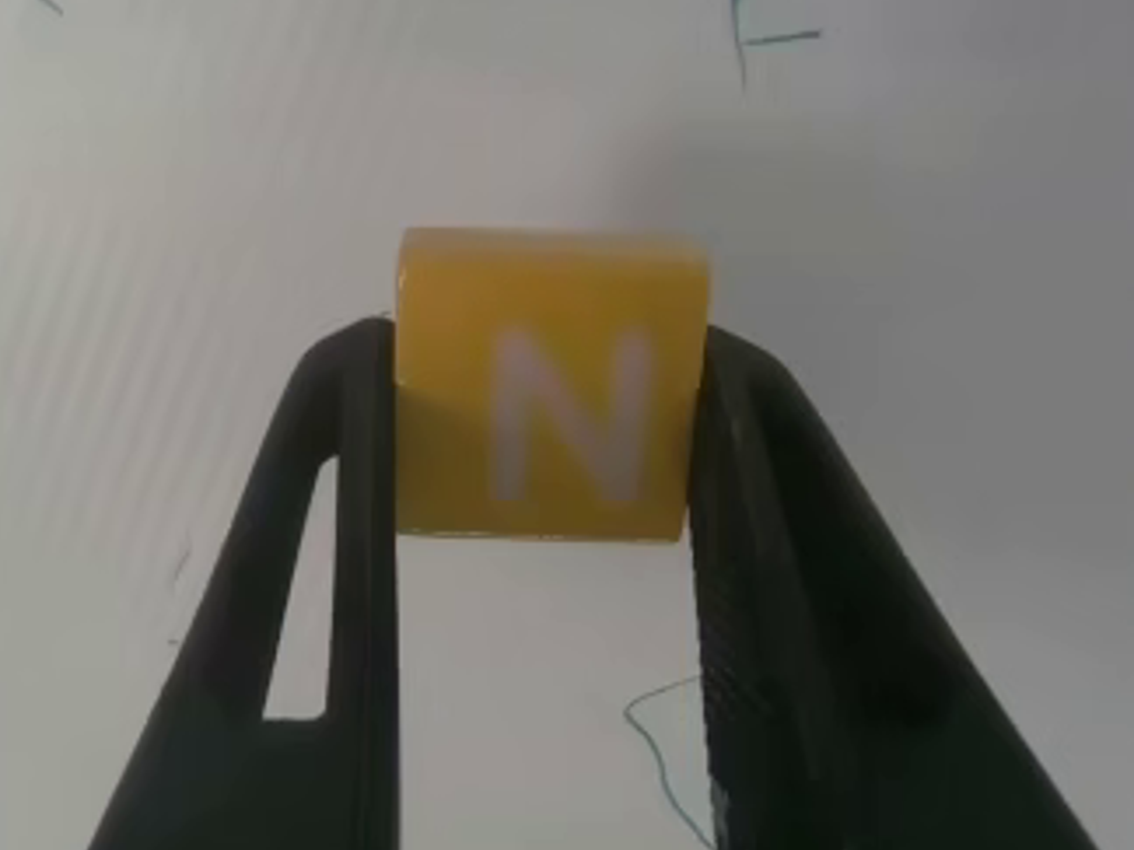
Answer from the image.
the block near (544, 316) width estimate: 0.031 metres.
